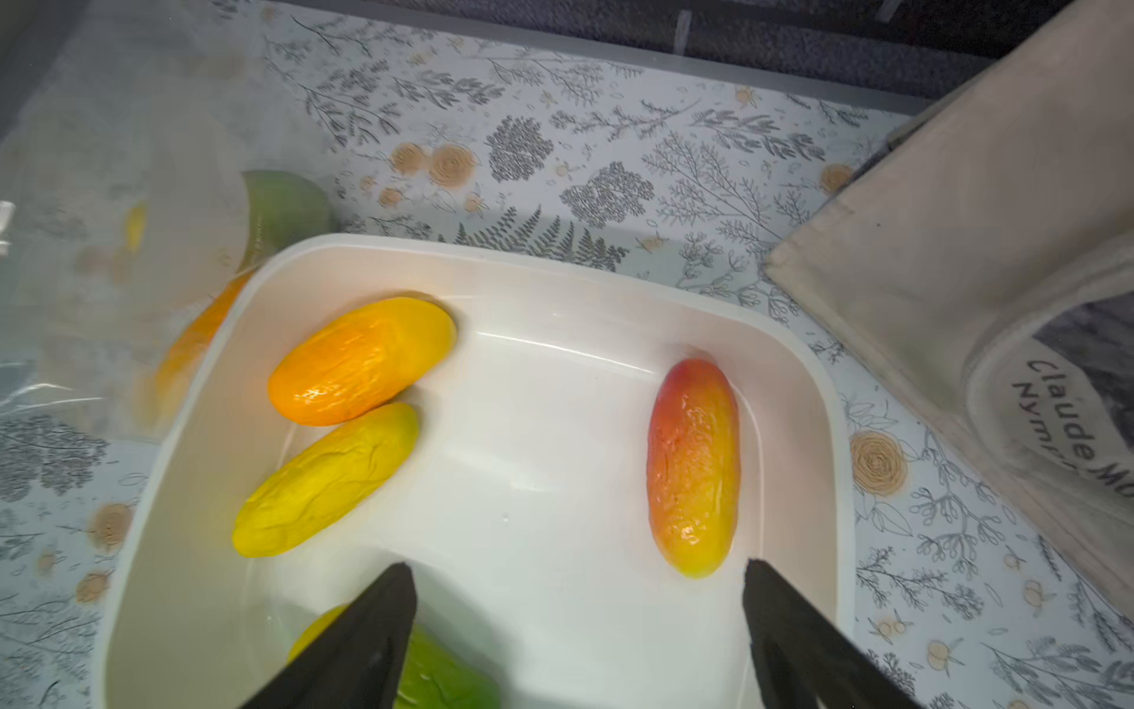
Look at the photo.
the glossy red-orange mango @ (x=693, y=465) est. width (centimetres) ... 5.4
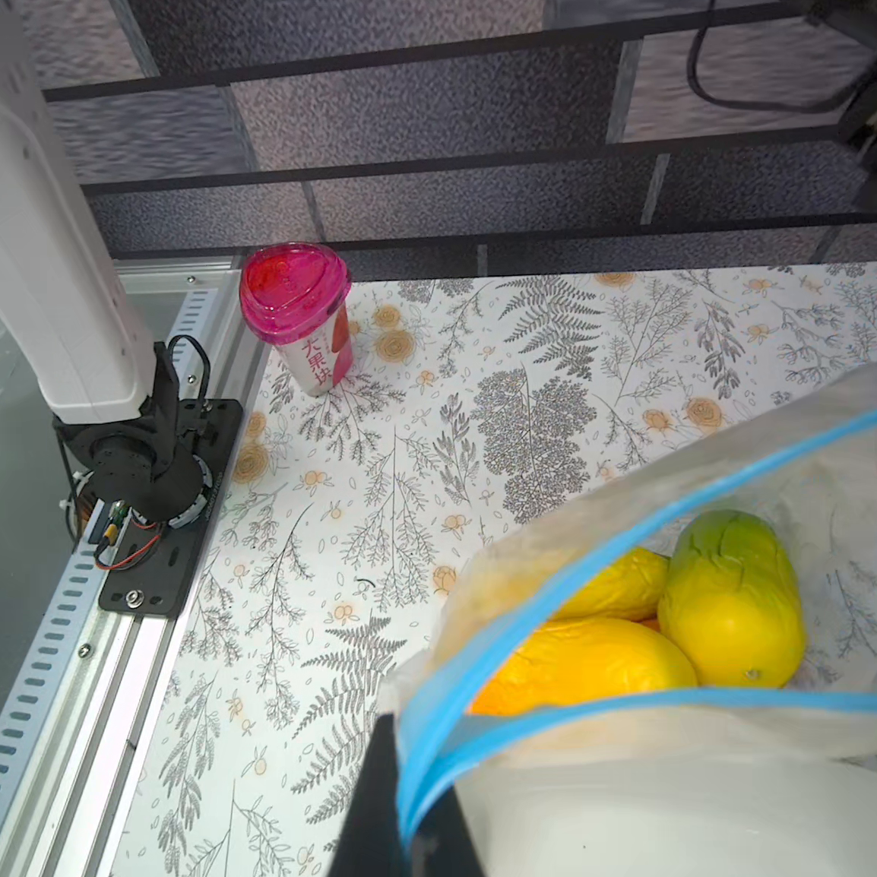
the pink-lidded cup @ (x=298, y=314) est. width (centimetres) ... 8.7
